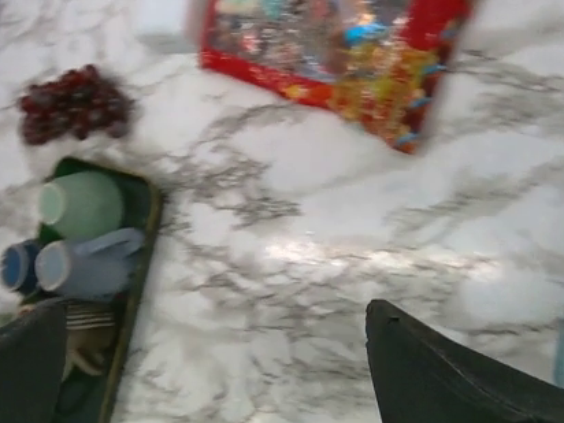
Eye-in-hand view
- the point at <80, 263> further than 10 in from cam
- yes
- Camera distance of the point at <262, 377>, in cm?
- ~46.1 cm
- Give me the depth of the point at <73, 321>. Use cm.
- ~51.4 cm
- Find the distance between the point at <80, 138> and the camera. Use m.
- ~0.577 m
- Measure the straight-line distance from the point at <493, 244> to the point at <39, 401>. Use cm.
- ~33.4 cm
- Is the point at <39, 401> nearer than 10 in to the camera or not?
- yes
